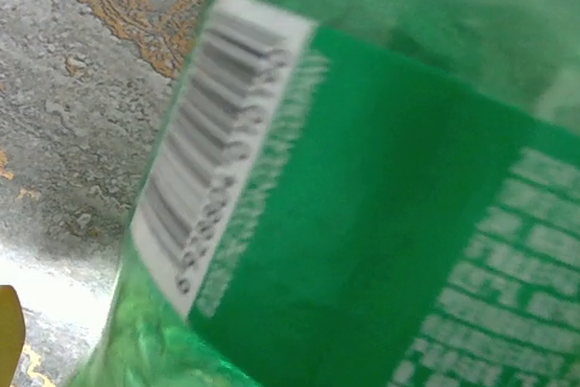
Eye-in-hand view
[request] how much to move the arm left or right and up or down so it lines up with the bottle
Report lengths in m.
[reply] Right by 0.014 metres and up by 0.040 metres.
